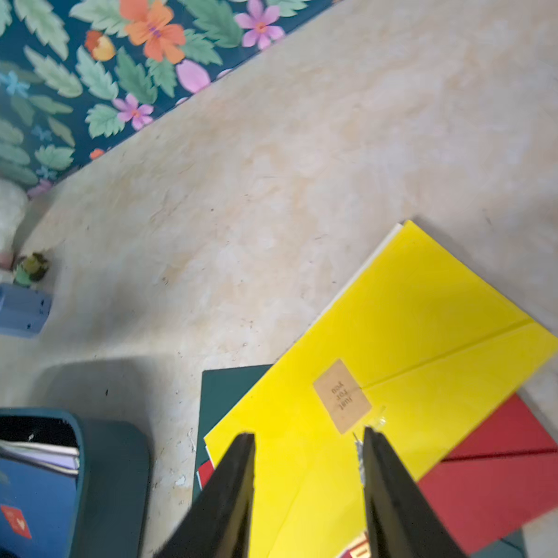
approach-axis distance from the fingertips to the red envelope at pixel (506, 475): 0.037 m
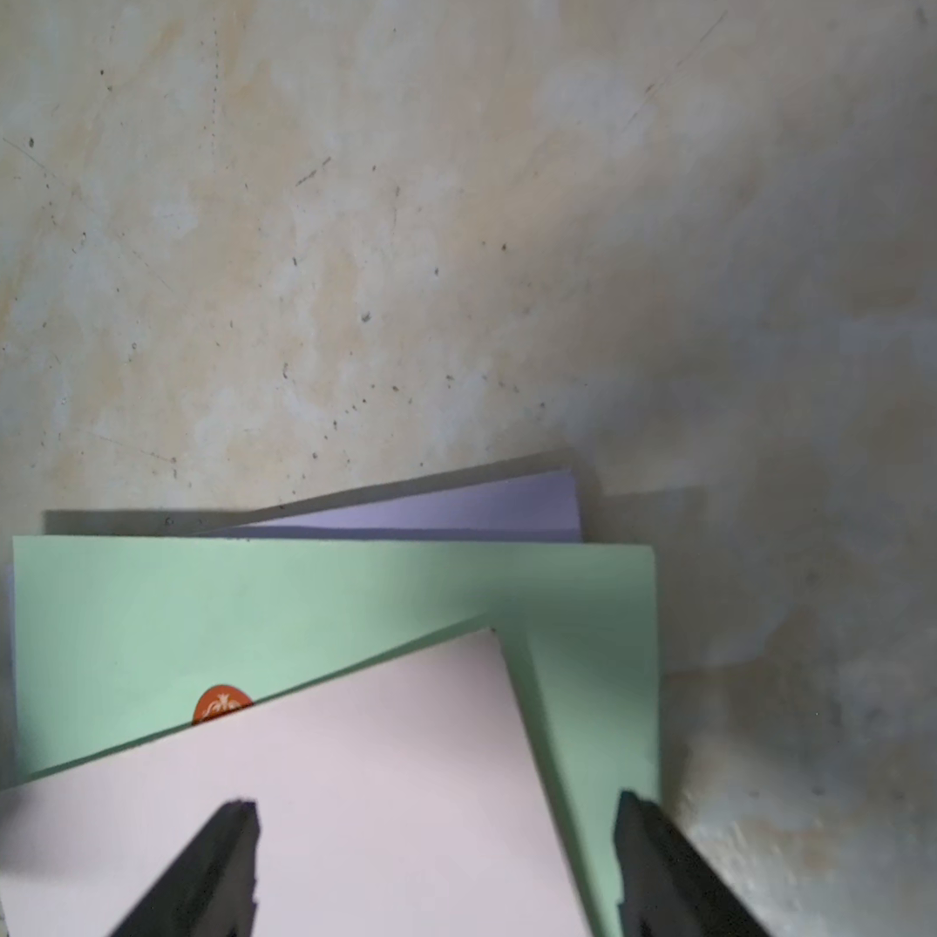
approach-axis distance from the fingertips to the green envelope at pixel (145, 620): 0.083 m
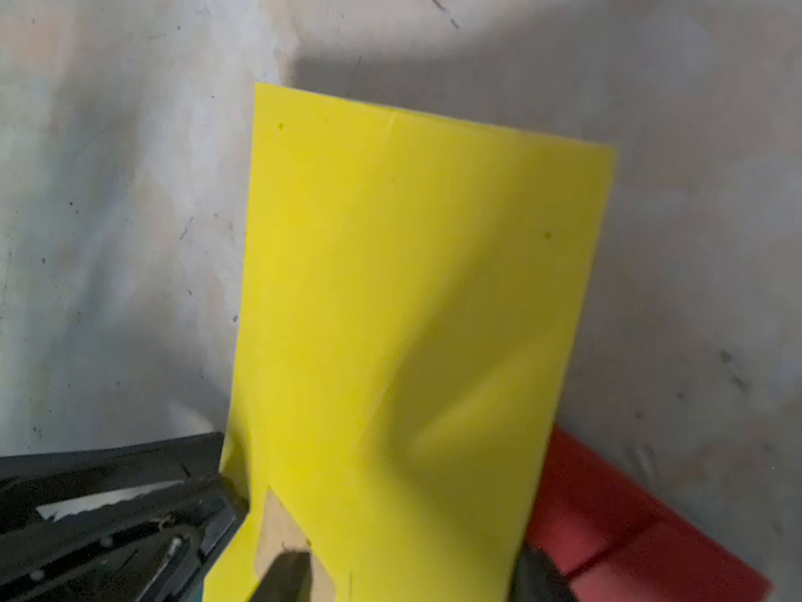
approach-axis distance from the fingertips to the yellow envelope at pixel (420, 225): 0.035 m
